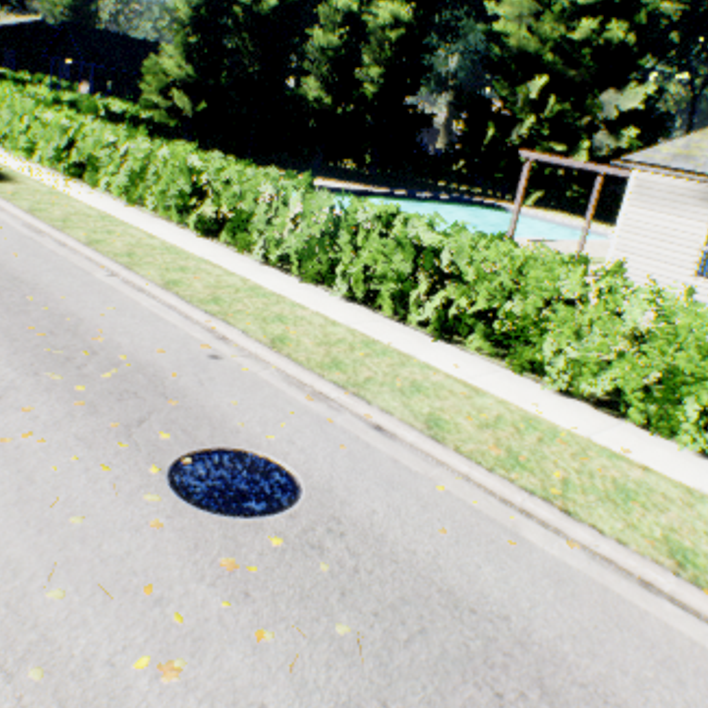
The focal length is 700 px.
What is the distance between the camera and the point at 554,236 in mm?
39641

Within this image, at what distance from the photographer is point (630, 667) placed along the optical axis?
15.8ft

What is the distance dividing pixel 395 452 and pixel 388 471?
0.46 meters

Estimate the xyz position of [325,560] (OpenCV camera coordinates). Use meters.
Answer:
(-0.21, 1.50, 5.20)

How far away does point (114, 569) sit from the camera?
4.62 meters

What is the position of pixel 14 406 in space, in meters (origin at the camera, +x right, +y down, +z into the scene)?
(-3.15, 0.47, 6.39)

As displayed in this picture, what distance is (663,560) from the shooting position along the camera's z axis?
599 cm

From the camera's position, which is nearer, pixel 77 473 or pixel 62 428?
pixel 77 473

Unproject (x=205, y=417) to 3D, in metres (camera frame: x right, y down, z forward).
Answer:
(-1.50, 0.62, 7.01)

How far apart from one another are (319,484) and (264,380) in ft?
7.67

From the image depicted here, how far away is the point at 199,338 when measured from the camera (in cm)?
917

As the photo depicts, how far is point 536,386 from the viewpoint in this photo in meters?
9.72

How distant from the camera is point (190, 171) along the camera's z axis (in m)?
15.1

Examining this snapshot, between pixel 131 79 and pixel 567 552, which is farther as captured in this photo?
pixel 131 79

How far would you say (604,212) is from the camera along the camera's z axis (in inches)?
2017

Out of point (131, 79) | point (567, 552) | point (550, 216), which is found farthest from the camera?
point (131, 79)

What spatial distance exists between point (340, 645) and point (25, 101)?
76.4ft

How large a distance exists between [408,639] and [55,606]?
2.19 meters

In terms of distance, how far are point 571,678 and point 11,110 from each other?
75.0ft

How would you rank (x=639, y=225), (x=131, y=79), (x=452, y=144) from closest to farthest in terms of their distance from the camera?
(x=639, y=225)
(x=452, y=144)
(x=131, y=79)

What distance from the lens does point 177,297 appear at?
1033 centimetres

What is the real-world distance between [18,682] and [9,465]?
223cm

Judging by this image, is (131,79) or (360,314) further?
(131,79)
